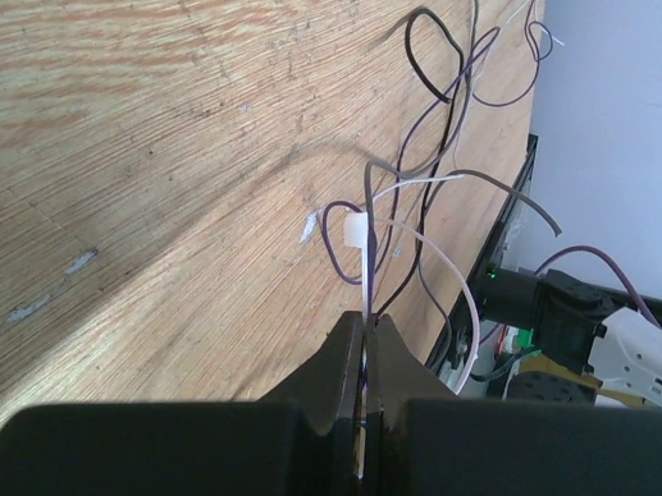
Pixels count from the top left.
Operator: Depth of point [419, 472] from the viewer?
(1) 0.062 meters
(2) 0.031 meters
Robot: (2) 0.031 meters
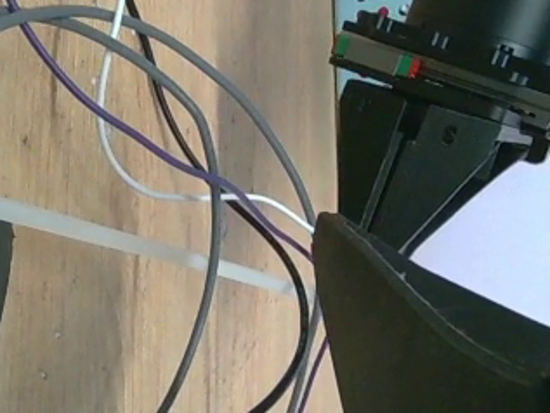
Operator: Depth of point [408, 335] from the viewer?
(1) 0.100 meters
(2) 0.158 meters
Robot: (1) 0.100 meters
